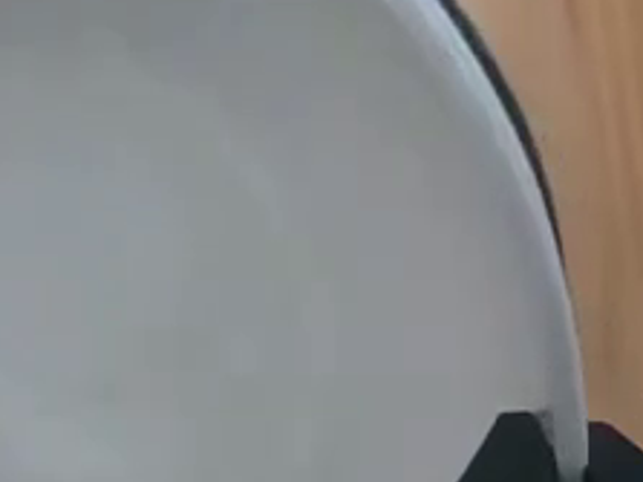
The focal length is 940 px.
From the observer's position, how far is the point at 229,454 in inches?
5.35

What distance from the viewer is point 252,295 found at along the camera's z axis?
0.133 m

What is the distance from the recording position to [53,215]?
5.54 inches

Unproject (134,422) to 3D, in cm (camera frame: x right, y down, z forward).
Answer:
(-2.6, 2.7, 14.2)

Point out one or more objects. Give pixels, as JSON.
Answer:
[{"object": "black bowl", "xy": [494, 70]}]

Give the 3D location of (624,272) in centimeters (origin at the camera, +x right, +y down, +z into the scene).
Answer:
(7.5, 0.8, 22.4)

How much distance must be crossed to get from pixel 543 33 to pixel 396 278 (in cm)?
13.8

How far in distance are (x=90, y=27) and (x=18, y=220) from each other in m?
0.030

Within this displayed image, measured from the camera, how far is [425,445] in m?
0.117

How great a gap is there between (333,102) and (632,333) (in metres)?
0.135

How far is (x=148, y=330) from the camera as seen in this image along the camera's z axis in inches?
5.49

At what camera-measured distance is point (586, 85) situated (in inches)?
9.09

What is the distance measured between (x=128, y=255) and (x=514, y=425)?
6.4 centimetres

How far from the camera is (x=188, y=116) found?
0.131 meters

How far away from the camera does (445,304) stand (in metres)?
0.113
